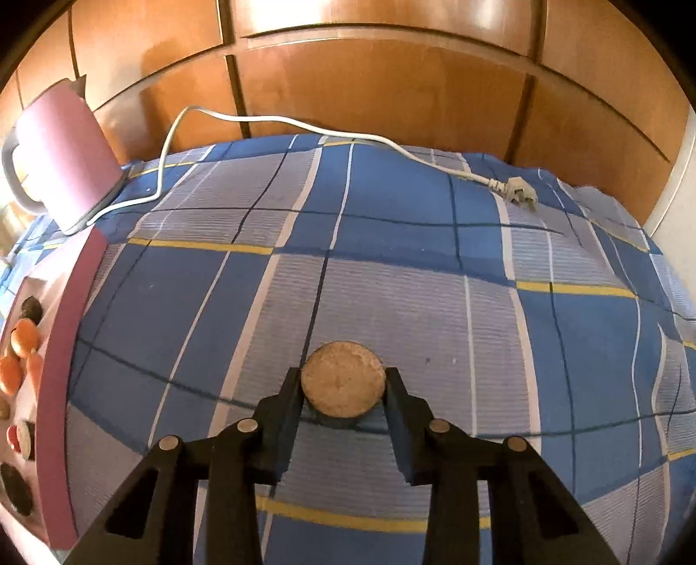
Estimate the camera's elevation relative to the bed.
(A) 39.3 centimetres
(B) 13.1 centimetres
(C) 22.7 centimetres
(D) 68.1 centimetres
(B)
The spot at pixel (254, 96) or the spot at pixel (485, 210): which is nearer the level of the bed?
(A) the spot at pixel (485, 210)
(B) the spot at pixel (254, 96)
(A)
